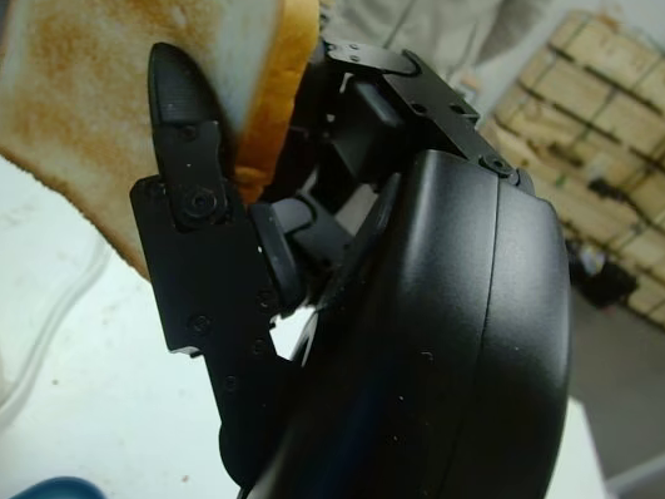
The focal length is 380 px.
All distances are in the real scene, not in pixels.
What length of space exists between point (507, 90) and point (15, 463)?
3.17 m

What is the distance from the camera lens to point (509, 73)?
2.75 meters

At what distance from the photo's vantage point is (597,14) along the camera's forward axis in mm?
2517

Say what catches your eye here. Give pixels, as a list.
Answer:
- toast (128, 93)

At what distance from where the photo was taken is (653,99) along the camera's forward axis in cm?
243.3

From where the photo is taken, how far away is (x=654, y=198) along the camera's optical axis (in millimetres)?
2572

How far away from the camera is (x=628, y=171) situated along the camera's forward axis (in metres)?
2.58

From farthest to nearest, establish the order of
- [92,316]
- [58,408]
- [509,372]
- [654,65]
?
1. [654,65]
2. [92,316]
3. [58,408]
4. [509,372]

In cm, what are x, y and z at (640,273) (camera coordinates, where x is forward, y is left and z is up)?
(272.1, -210.4, -16.5)

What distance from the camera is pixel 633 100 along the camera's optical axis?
2.47 m

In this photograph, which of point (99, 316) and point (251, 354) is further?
point (99, 316)

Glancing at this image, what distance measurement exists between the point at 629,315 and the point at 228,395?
11.587 feet

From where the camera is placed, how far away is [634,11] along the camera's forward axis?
8.059 feet

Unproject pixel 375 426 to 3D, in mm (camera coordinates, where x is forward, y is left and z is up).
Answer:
(55, -6, -25)

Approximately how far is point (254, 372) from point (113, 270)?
36.6 cm

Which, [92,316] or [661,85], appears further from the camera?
[661,85]

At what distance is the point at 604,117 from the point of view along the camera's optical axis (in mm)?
2539

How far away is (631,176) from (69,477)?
10.589ft
